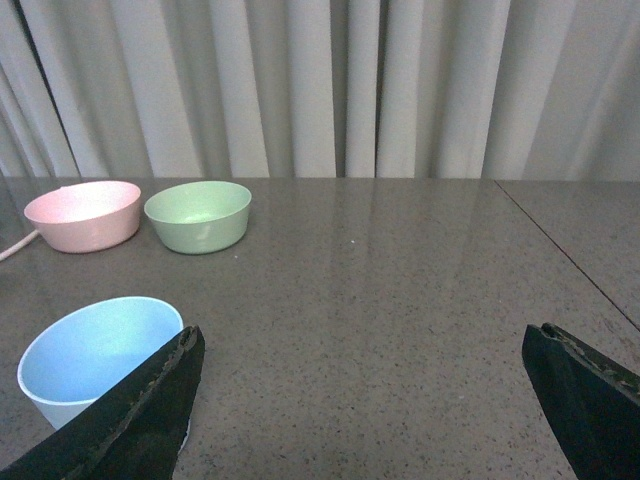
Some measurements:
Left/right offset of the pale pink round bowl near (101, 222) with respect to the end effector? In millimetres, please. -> 243 millimetres to the left
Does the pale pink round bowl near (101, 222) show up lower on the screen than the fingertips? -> no
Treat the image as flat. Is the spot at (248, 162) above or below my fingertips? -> above
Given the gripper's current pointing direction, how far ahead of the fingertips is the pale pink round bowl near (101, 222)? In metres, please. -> 0.302 metres
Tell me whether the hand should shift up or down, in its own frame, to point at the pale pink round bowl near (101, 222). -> down
